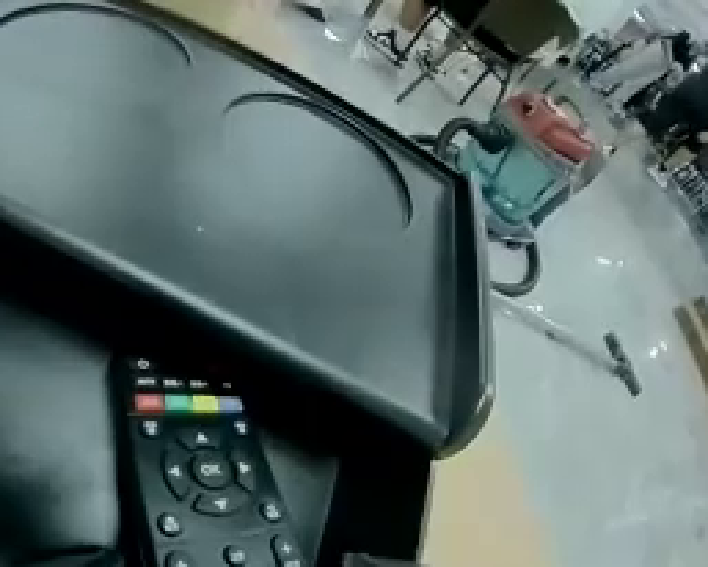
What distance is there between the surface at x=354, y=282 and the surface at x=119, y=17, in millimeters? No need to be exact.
155 millimetres.

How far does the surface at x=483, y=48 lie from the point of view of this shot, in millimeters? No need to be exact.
1589 millimetres.

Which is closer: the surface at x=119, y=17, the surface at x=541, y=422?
The surface at x=119, y=17.

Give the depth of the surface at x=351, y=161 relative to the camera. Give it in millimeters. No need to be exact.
171 millimetres.

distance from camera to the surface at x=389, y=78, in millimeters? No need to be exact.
1845 millimetres.

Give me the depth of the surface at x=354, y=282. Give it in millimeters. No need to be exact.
131 millimetres.

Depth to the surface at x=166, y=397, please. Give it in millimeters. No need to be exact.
107 millimetres.

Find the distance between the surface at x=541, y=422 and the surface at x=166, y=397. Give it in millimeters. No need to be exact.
1172 millimetres.

